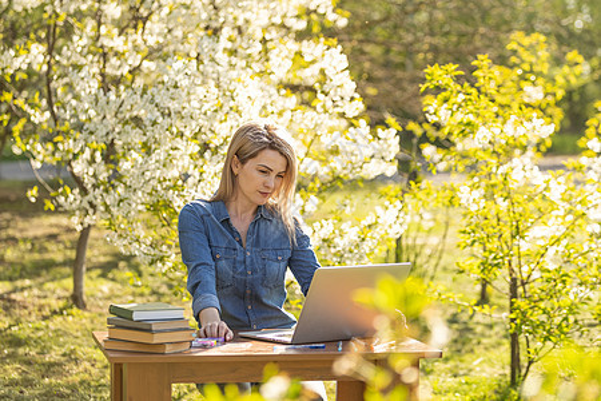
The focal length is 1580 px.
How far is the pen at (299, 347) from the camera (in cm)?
544.8
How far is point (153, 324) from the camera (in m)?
5.089
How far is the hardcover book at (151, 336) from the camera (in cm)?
510.4
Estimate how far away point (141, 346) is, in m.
5.144
